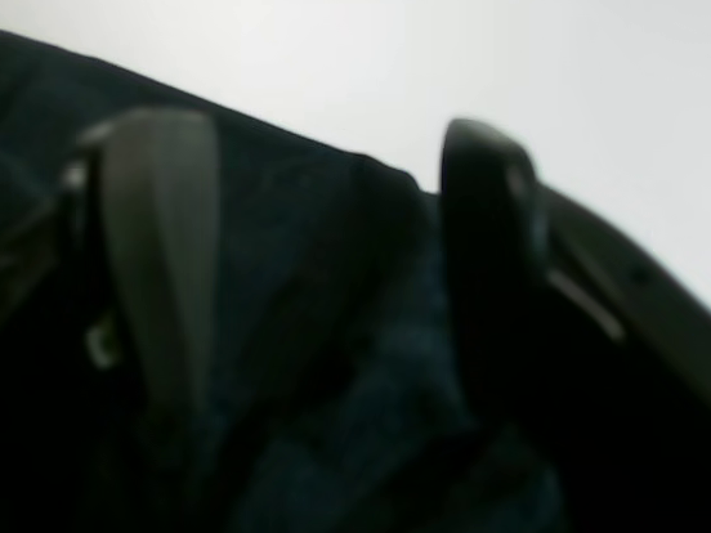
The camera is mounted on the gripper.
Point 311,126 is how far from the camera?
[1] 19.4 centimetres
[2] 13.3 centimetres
1
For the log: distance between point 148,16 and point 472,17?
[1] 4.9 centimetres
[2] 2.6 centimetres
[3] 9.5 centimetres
3
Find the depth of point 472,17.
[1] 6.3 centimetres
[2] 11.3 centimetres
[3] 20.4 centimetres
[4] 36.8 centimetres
3
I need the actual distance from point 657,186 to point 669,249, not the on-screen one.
1.8 centimetres.
